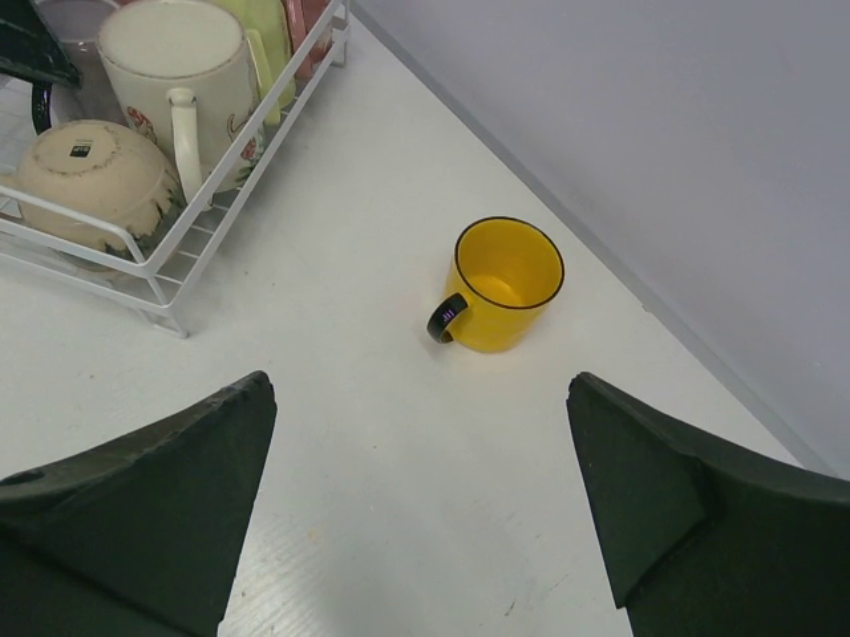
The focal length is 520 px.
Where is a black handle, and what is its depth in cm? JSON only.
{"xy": [453, 305], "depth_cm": 38.9}
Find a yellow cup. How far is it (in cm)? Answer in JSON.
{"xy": [506, 275], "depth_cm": 47.5}
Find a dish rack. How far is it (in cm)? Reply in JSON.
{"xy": [154, 285], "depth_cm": 35.5}
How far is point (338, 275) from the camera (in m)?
0.475
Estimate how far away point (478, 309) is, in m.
0.397
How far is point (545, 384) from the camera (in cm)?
45.2
